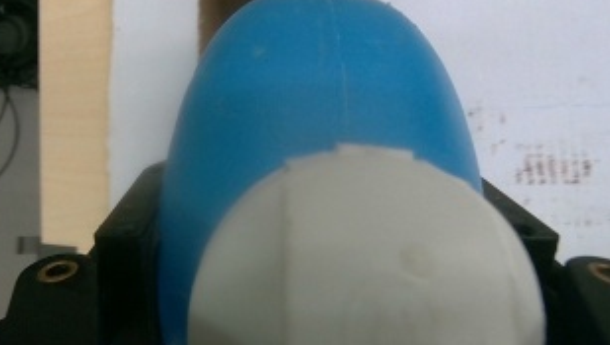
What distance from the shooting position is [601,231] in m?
0.448

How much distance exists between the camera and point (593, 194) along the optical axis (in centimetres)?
44.6

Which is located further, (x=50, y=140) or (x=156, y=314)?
(x=50, y=140)

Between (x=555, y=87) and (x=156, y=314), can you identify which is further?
(x=555, y=87)

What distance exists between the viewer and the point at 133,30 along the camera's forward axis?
380 mm

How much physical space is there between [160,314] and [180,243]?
0.016 meters

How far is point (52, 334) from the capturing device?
0.206 ft

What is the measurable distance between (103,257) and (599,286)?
91mm

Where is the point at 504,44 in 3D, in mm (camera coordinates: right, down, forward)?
(186, -121, 418)

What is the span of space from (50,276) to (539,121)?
1.504 feet

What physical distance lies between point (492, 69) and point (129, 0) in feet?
1.141

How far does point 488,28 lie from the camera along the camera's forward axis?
0.414 metres

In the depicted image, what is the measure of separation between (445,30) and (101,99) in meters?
0.339

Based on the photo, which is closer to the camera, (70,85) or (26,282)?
(26,282)

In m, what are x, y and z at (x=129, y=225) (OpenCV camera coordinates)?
(-0.036, 0.011, 0.084)

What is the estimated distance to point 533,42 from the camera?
416 mm

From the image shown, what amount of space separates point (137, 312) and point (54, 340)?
2.3 cm

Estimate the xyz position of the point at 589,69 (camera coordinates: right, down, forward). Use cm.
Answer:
(26.2, -9.6, 42.0)

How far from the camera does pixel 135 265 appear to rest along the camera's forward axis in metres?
0.082

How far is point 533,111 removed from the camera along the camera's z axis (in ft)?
1.425

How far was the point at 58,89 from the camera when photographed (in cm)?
40.9
